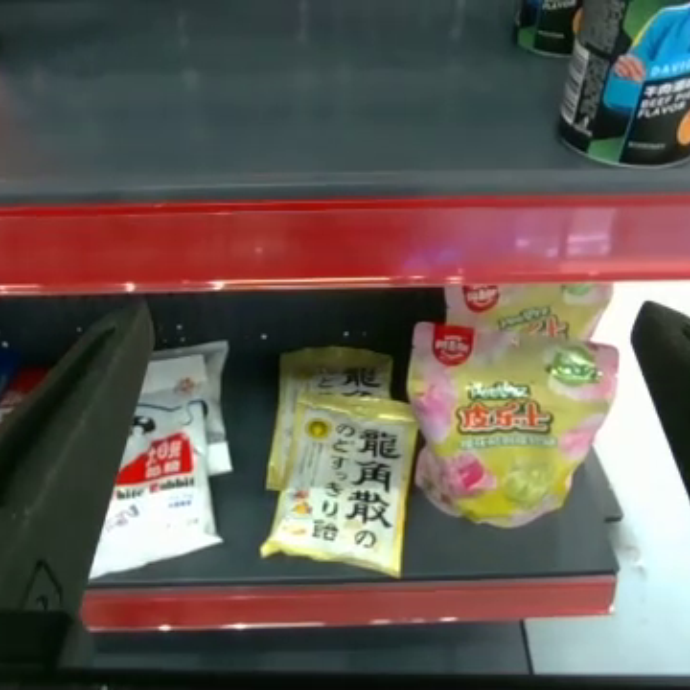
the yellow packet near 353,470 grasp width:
11.6 centimeters.
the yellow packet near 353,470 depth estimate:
62.6 centimeters.
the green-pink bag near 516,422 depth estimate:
54.4 centimeters.
